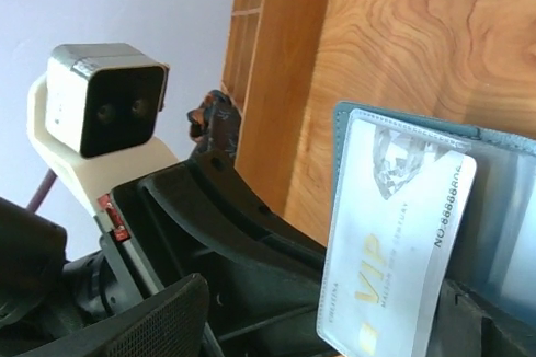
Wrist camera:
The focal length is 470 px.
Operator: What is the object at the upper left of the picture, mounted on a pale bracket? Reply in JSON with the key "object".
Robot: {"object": "camera"}
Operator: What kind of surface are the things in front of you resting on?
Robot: They are on a brown wooden surface with visible grain.
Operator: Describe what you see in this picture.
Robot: A black robot gripper is at a whitish VIP card with a diamond picture on it, which lies against a card holder with clear sleeves on a wooden surface, while a boxy camera on a pale bracket shows at the upper left.
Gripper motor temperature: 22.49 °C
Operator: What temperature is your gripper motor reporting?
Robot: 22.49 °C
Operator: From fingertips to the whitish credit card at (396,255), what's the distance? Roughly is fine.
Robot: 1 inch
